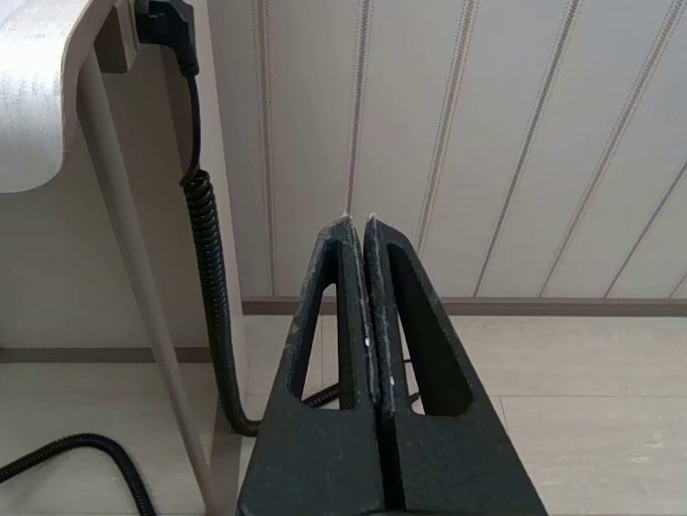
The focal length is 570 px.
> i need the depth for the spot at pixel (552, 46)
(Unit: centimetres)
71.3 cm
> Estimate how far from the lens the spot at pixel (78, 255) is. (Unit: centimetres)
86.2 cm
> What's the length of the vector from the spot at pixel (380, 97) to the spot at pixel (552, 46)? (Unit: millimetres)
219 mm
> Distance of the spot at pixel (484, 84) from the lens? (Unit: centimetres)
75.1 cm
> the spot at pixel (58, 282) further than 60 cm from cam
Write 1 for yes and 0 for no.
1
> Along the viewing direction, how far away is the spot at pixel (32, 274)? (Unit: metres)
0.884 m
